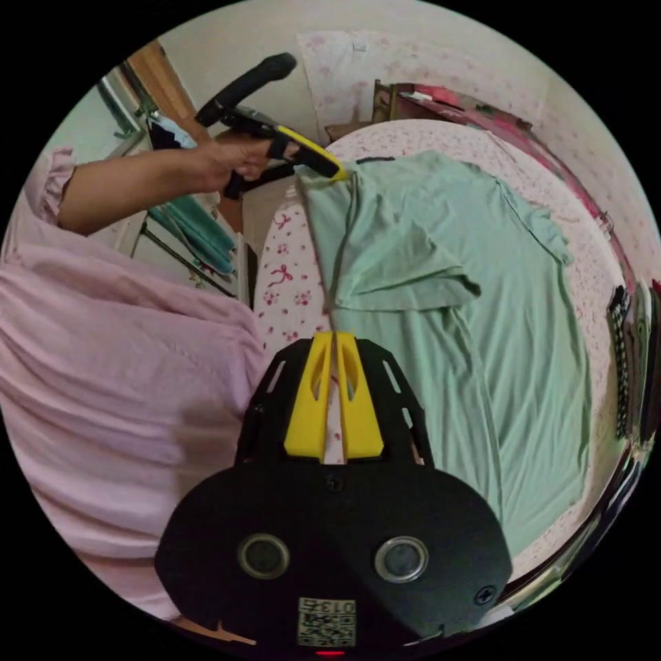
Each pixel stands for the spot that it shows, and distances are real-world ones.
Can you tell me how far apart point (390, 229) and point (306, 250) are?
108mm

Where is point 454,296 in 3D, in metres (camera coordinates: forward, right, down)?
(0.181, 0.134, -0.043)

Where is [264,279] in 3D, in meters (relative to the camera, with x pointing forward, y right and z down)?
(0.231, -0.082, -0.071)

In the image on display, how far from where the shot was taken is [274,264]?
23.3 cm

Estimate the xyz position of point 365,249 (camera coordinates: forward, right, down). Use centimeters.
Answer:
(20.6, 4.1, -9.8)

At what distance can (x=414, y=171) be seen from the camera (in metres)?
0.243

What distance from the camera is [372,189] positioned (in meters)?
0.224

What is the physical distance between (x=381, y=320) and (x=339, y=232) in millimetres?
124

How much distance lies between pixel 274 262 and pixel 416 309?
0.590ft

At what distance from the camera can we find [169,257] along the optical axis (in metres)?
0.412

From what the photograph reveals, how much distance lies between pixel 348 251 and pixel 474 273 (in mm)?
158

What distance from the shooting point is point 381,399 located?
7.6cm

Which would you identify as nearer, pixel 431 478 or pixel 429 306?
pixel 431 478

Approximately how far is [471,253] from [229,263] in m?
0.774

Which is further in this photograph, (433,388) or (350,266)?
(350,266)

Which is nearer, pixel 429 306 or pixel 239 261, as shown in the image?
pixel 429 306

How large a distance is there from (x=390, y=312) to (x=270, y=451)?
17.2cm

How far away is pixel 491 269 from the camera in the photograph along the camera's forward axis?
191mm

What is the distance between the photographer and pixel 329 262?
21.6 centimetres

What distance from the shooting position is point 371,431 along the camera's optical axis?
0.212 ft

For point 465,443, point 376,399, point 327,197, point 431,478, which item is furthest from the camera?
point 327,197

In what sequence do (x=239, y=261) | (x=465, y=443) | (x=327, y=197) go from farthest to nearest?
(x=239, y=261) > (x=327, y=197) > (x=465, y=443)

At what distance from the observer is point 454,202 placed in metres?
0.220
